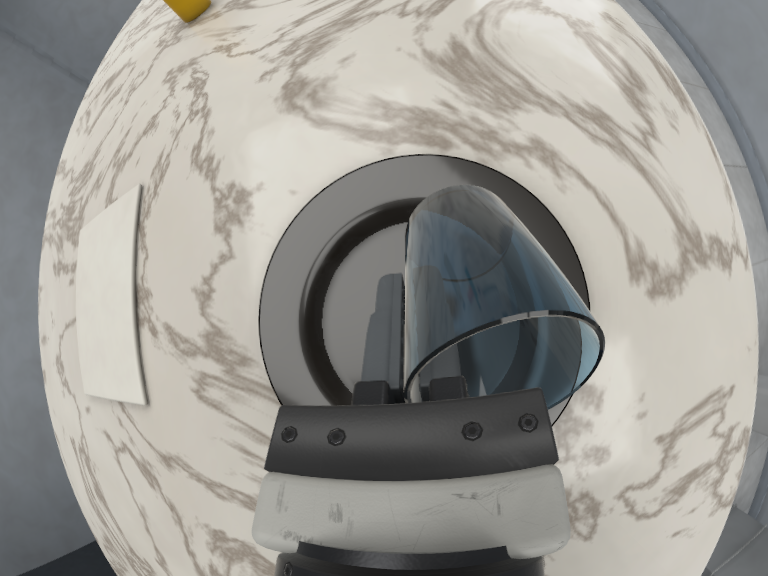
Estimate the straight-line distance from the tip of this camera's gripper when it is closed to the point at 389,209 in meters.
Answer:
0.079

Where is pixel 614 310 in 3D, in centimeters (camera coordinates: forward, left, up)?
(16.7, -16.3, -1.6)

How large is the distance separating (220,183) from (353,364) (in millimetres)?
203

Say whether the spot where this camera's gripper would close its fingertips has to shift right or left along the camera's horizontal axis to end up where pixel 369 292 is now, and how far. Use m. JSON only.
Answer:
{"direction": "left", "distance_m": 0.022}

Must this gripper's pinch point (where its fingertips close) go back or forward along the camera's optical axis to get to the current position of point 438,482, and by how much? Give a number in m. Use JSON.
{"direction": "back", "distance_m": 0.078}

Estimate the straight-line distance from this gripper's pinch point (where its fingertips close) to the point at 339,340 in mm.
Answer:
87

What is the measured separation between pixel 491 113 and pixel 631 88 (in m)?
0.168

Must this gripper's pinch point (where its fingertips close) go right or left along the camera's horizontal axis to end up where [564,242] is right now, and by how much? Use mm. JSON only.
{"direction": "right", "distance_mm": 101}

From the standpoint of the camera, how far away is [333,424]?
0.220 feet

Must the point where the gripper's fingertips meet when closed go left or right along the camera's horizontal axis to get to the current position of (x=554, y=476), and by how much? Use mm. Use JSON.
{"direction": "right", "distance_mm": 22}

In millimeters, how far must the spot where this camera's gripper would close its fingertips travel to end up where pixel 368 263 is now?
73

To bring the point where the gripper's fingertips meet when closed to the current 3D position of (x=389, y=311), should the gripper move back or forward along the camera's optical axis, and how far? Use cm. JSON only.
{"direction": "back", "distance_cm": 2.2}

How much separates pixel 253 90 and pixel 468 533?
0.358m

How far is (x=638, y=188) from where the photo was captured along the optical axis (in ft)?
0.549

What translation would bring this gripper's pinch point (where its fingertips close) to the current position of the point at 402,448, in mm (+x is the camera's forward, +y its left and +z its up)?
(-71, 8, -36)

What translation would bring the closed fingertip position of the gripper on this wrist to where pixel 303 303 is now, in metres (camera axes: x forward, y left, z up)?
(0.064, 0.066, -0.011)

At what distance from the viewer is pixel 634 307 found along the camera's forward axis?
163 millimetres

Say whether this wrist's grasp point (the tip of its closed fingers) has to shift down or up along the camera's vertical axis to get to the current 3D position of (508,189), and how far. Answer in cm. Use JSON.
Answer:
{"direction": "up", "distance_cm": 6.2}

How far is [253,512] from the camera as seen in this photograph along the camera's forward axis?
0.669 ft

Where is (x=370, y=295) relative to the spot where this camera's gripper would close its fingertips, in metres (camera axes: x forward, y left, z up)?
(0.065, 0.021, -0.006)
